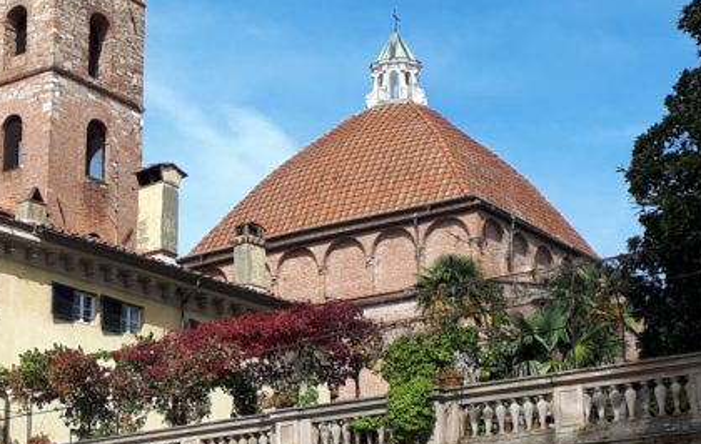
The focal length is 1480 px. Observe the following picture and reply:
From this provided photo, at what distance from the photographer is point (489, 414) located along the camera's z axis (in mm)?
20260

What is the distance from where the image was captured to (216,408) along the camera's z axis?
104 feet

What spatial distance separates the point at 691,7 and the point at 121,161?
68.2 feet

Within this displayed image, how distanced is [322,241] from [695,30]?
20.3 metres

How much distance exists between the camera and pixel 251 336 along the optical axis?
26.3 m

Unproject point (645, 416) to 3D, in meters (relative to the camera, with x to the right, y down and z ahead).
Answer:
(3.69, 2.46, 18.99)

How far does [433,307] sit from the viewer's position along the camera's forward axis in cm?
2986

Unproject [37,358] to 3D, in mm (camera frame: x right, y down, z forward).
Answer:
(-5744, 2490, 26754)

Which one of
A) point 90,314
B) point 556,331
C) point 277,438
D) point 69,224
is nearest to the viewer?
point 277,438

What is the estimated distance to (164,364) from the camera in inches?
1034

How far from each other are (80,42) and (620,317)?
23.1 meters

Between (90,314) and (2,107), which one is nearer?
(90,314)

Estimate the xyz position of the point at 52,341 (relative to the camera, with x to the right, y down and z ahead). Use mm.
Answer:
(-6045, 2413, 29623)

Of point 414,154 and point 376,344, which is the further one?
point 414,154

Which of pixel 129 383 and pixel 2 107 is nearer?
pixel 129 383

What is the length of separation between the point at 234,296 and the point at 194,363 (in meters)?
8.20

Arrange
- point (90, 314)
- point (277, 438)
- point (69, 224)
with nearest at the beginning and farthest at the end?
point (277, 438)
point (90, 314)
point (69, 224)

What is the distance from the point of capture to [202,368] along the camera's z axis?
26041mm

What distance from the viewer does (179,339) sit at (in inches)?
1041

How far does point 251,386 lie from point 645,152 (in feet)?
26.9

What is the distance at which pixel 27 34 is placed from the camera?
142ft

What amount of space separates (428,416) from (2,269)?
1177cm

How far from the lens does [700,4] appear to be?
27.8 m
